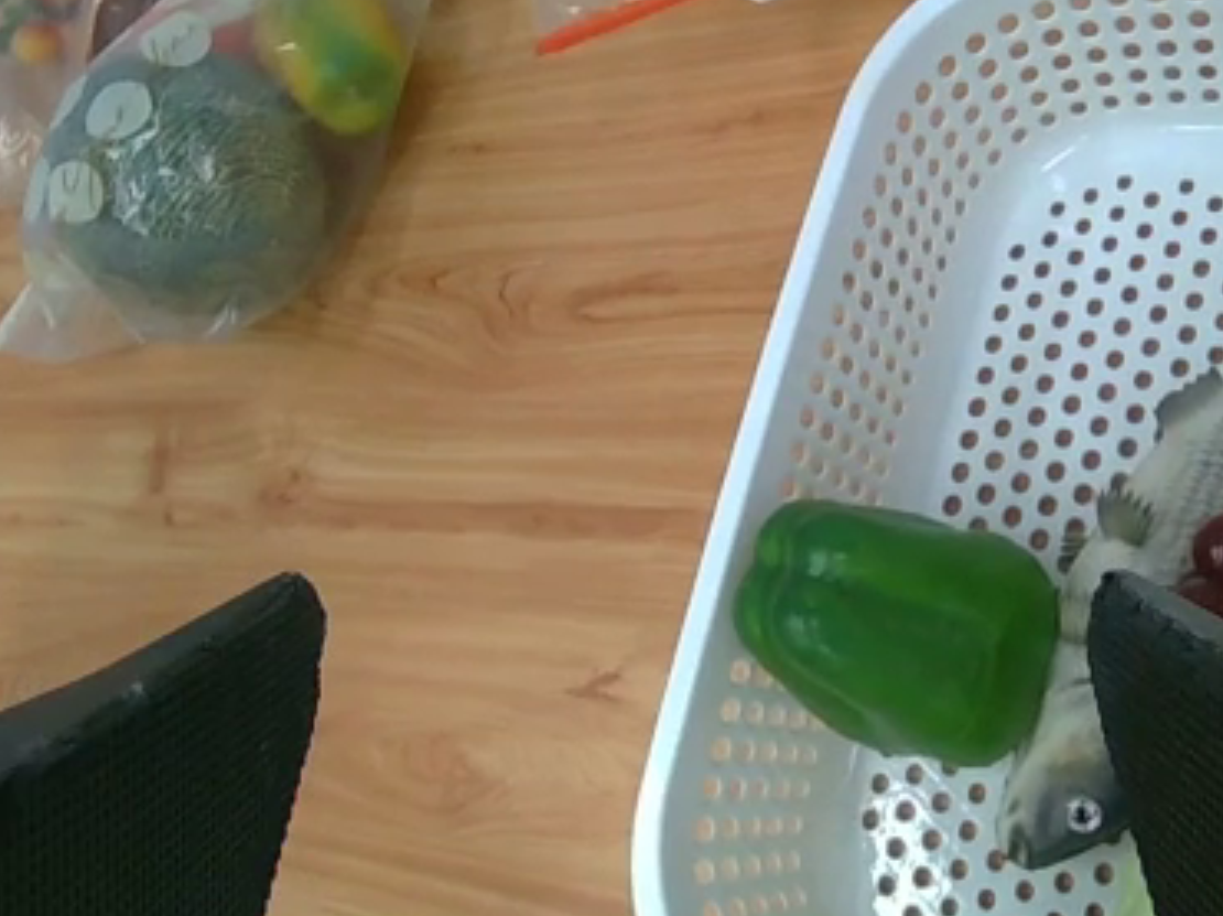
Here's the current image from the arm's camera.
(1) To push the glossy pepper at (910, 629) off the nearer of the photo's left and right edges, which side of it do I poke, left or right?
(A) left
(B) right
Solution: (A)
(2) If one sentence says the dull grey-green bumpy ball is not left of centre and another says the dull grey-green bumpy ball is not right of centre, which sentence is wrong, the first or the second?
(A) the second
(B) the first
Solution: (B)
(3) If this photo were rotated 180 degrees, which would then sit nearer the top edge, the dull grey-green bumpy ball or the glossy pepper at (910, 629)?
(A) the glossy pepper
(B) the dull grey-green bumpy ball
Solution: (A)
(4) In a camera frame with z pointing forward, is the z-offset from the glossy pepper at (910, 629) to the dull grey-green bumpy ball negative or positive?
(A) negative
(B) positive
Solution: (B)
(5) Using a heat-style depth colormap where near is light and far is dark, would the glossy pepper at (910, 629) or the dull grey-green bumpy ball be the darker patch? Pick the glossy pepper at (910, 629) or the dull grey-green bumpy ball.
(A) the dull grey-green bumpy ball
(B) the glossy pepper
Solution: (A)
